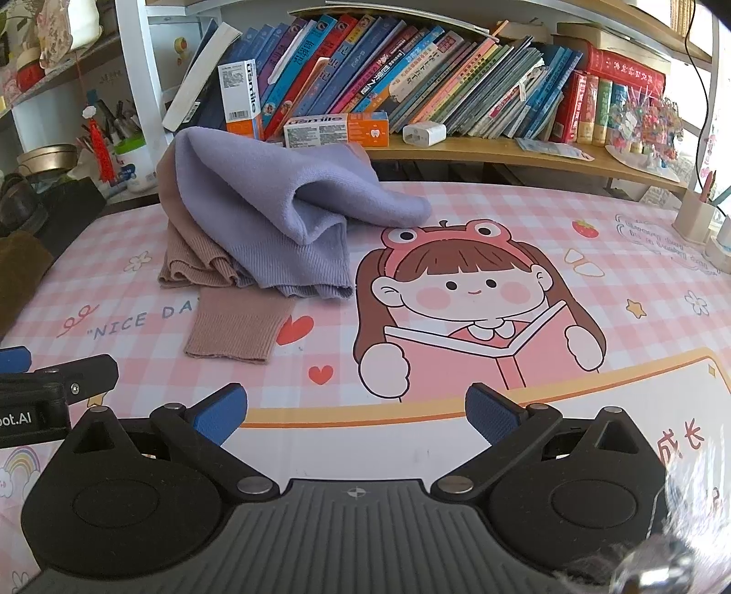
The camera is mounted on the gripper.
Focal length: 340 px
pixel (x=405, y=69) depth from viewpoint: 398 mm
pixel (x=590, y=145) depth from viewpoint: 481 mm
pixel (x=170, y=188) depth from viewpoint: 308 mm
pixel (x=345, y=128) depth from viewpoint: 415 mm
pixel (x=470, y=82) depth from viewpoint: 406 mm
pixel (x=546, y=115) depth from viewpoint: 422 mm
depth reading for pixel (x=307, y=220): 275 mm
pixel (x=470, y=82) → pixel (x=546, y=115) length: 140 mm
